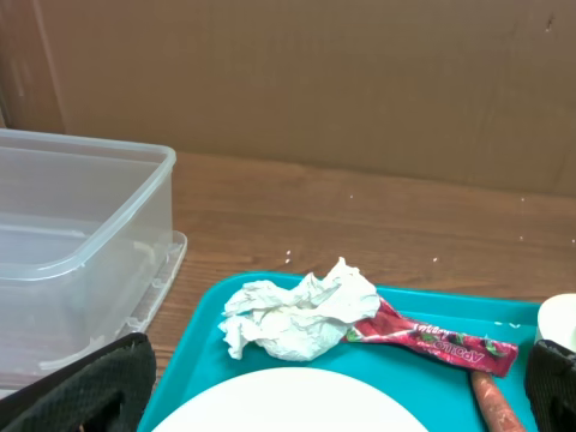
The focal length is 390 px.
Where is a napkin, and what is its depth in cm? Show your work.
Position in the image: (297, 319)
Edge pixels: (226, 335), (377, 295)
Apparent size = √((377 − 226)² + (335 − 295)²) = 156 px
Physical size ≈ 11.0 cm
Distance from the camera = focal length × physical size / apparent size = 390 × 11.0 / 156 = 27.5 cm
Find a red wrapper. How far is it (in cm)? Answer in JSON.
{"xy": [475, 353], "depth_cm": 28.4}
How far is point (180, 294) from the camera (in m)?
0.34
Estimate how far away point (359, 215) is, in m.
0.50
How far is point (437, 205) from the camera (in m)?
0.55
